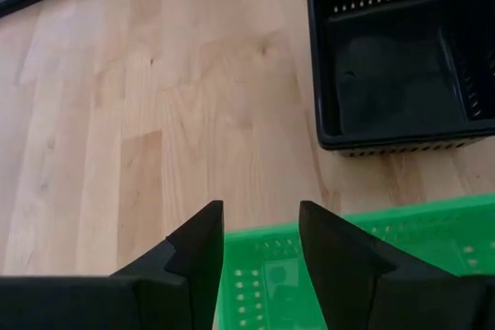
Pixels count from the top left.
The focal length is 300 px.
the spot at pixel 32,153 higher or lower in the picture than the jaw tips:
higher
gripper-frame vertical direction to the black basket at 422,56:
up
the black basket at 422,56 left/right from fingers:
right: 13.9 centimetres
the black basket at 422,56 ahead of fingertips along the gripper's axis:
15.9 centimetres
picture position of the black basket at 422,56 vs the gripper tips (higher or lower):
higher
